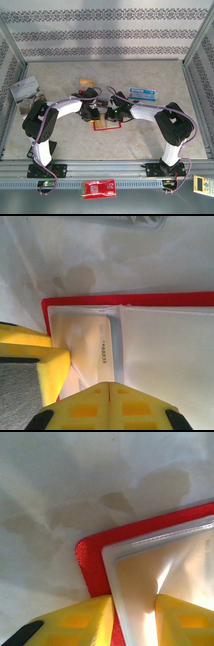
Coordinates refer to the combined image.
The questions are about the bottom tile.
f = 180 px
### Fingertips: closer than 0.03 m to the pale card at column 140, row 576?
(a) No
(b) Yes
(b)

